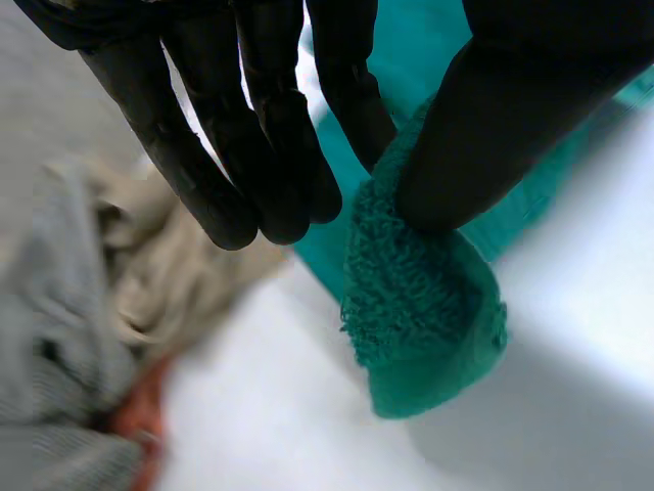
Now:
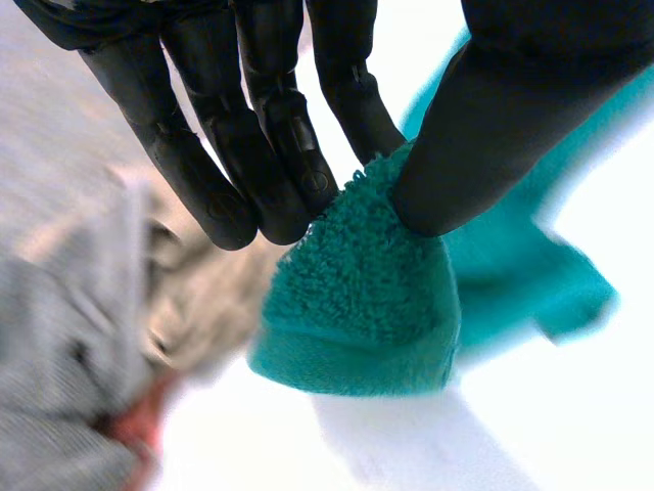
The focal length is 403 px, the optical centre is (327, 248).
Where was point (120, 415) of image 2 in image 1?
[116, 411]
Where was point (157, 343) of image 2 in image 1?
[130, 323]
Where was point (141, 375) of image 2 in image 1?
[128, 366]
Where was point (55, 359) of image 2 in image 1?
[26, 364]
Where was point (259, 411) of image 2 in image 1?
[256, 371]
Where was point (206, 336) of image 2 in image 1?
[181, 305]
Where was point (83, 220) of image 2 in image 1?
[32, 228]
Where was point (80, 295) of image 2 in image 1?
[45, 301]
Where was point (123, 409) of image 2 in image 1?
[118, 404]
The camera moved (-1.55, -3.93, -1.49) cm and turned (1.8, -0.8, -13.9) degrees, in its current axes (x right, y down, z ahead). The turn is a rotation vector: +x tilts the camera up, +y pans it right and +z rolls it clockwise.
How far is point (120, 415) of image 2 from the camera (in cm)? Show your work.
Match in image 1: (116, 411)
Lens distortion: small
With the camera's turn undone = (116, 411) rotated by (-1.8, 0.8, 13.9) degrees = (86, 369)
Disparity in y = 369 − 415 = -46 px
Pixels from centre = 369 − 248 = 121 px
Depth = (focal length × move down − pixels from centre × move ahead) / disparity = (403 × (-3.93) − 121 × (-1.49)) / (-46) = (-1583.79 − (-180.29)) / (-46) = -1403.5 / (-46) = 30.5 cm
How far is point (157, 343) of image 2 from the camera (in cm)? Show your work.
Match in image 1: (130, 323)
Lens distortion: small
With the camera's turn undone = (130, 323) rotated by (-1.8, 0.8, 13.9) degrees = (122, 287)
Disparity in y = 287 − 343 = -56 px
Pixels from centre = 287 − 248 = 39 px
Depth = (focal length × move down − pixels from centre × move ahead) / disparity = (403 × (-3.93) − 39 × (-1.49)) / (-56) = (-1583.79 − (-58.11)) / (-56) = -1525.68 / (-56) = 27.2 cm
